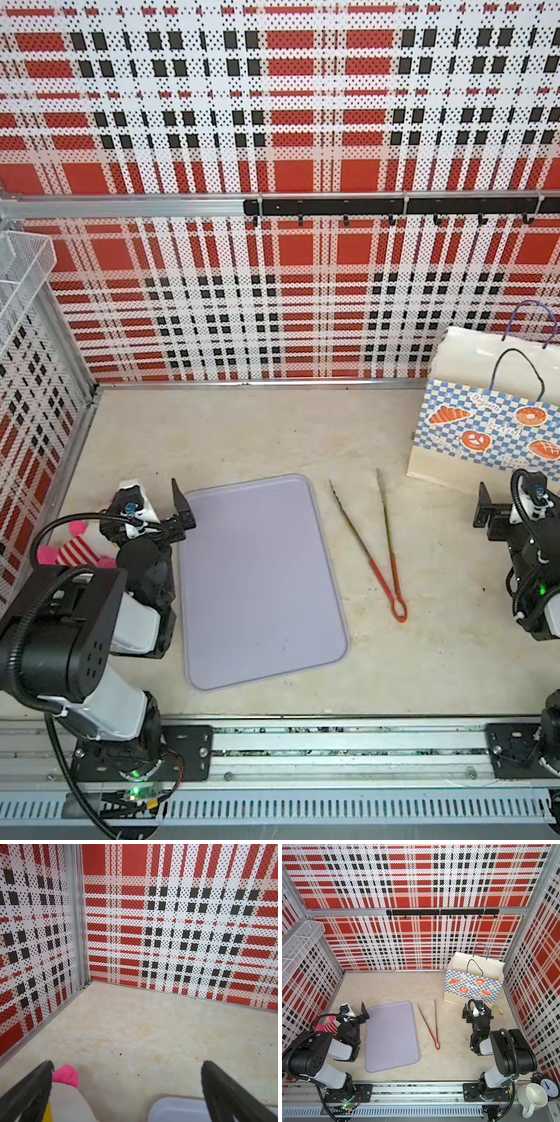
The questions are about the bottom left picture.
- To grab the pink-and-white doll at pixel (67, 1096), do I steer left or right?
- Left, judging by the image.
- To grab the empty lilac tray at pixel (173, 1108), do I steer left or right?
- Right, judging by the image.
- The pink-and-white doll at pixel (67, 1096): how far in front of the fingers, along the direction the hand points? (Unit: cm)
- Looks like 2.7 cm.
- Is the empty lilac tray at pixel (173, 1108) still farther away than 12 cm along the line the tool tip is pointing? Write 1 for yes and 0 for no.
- 0
